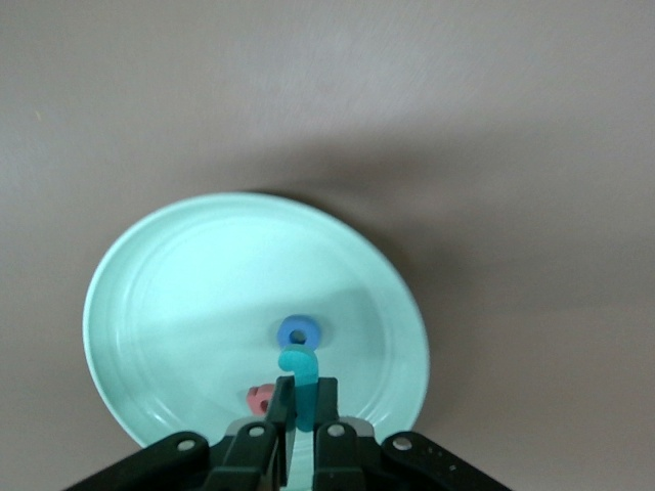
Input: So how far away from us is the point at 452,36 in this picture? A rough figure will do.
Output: Roughly 0.19 m.
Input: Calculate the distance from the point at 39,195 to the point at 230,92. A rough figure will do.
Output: Roughly 0.13 m.
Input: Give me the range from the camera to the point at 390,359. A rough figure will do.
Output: Roughly 0.23 m.
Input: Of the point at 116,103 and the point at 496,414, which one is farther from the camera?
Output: The point at 496,414.
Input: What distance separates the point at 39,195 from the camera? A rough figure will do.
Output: Roughly 0.23 m.
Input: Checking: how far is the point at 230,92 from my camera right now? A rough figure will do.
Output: Roughly 0.20 m.
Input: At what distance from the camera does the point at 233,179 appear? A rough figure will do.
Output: Roughly 0.22 m.
